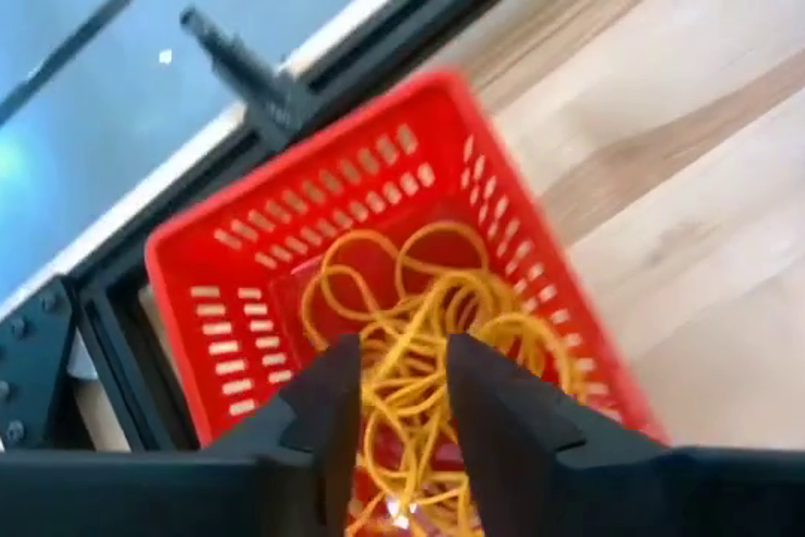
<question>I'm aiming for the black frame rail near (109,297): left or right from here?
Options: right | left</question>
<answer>left</answer>
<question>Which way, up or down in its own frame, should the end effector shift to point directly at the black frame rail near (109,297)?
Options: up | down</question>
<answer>down</answer>
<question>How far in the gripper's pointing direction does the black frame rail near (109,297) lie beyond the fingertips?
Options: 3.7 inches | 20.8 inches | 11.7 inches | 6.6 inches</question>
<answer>3.7 inches</answer>
